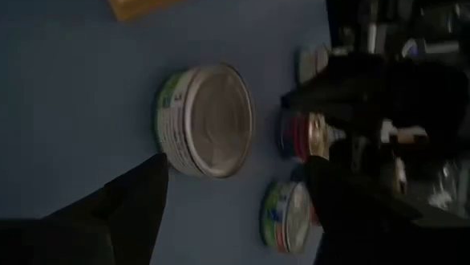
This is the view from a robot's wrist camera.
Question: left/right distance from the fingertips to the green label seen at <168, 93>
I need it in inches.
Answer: 1.7 in left

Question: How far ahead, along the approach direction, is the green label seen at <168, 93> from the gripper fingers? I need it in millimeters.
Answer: 82 mm

